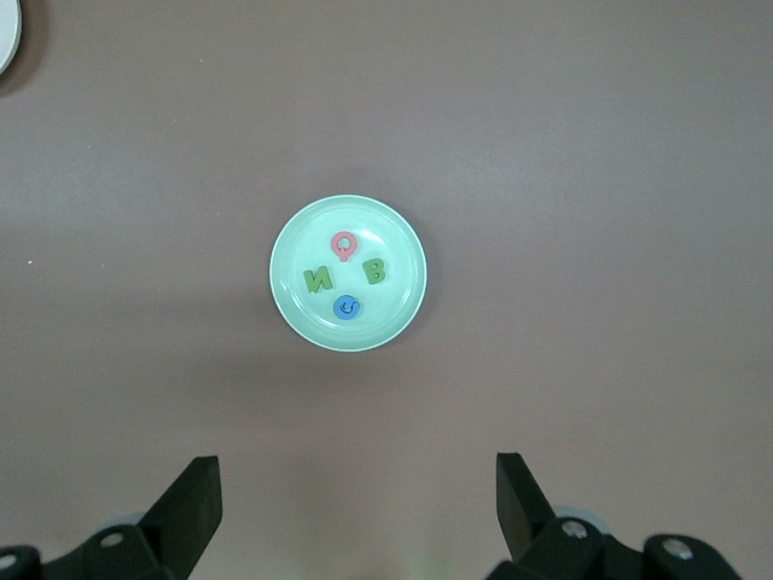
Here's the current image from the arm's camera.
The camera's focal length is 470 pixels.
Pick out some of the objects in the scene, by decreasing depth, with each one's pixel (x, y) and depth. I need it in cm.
1. green letter: [313, 280], 61.1 cm
2. turquoise plate: [348, 272], 60.9 cm
3. green letter: [373, 268], 60.6 cm
4. pink letter: [343, 244], 60.4 cm

